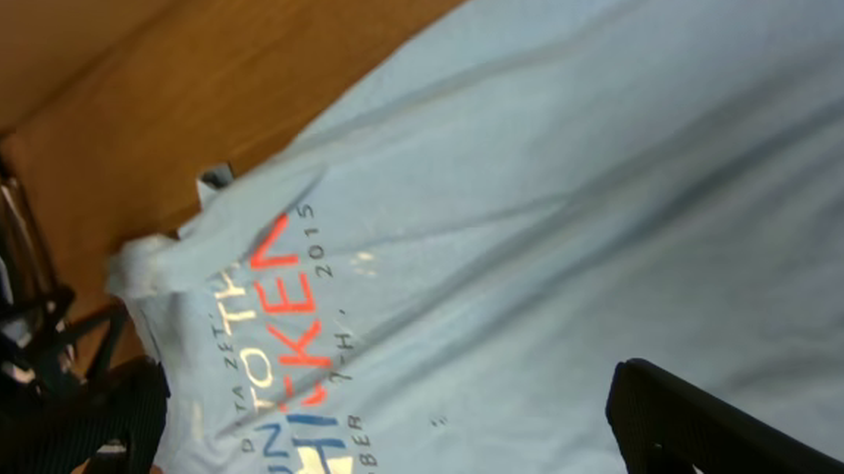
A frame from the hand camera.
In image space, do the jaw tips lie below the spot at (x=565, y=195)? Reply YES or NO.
YES
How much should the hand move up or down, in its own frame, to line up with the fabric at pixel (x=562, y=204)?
4.0 cm down
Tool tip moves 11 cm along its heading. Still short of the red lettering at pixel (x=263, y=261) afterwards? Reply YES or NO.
YES
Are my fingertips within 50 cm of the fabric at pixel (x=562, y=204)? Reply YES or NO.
YES
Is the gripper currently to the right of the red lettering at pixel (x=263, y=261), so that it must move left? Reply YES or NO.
YES
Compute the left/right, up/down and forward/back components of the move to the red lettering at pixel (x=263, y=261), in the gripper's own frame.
10.4 cm left / 13.3 cm down / 26.7 cm forward
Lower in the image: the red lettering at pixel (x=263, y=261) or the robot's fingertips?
the robot's fingertips
